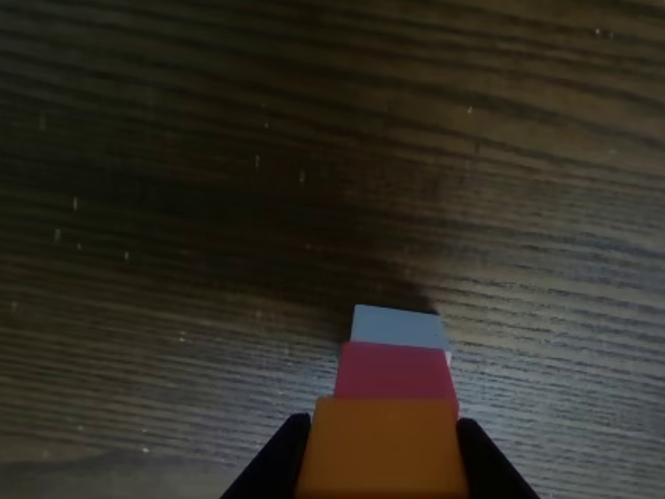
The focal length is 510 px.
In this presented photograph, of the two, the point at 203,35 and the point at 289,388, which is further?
the point at 289,388

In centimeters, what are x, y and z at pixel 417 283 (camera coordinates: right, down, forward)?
(2.5, 1.0, 14.8)

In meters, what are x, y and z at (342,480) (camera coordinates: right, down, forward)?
(0.002, 0.035, 0.075)

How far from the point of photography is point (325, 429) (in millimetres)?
87

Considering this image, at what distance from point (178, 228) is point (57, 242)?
3.6cm

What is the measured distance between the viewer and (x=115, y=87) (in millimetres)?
144

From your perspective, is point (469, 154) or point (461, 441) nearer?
point (461, 441)

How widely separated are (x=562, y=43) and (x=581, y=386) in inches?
3.98

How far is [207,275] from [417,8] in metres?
0.094

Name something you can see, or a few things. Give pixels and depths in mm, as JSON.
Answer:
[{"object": "white cube", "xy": [400, 325], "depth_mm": 139}, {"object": "red cube", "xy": [396, 371], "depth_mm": 111}, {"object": "orange cube", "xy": [380, 479], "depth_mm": 75}]

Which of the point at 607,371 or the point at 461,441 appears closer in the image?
the point at 461,441

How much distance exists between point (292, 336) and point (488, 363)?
0.061 m

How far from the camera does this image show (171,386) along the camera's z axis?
163mm

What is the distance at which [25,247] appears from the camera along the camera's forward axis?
0.513 ft

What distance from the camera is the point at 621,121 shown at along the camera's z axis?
5.26 inches

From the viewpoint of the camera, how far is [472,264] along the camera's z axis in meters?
0.146

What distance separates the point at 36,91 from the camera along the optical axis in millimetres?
146

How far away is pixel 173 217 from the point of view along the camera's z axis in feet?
0.494
